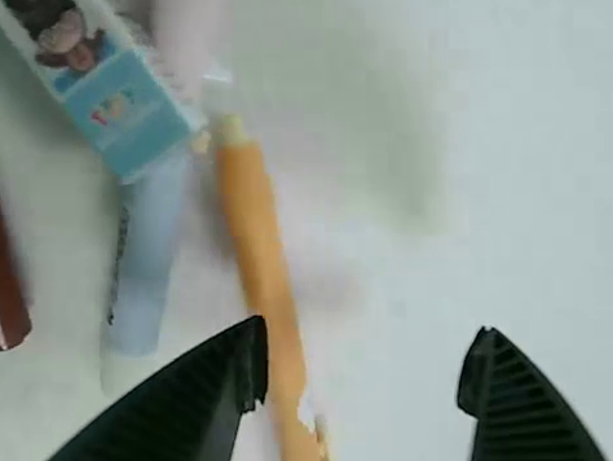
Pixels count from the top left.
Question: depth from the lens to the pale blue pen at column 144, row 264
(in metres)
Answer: roughly 0.155 metres

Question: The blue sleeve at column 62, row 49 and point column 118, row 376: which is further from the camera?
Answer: point column 118, row 376

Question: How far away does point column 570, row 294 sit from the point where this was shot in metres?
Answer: roughly 0.203 metres

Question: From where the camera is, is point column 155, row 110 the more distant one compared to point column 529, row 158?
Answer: no

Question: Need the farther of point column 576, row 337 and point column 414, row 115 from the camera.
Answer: point column 576, row 337

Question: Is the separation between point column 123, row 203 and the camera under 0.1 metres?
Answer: no

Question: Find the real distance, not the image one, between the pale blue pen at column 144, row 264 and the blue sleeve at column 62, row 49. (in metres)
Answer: roughly 0.057 metres

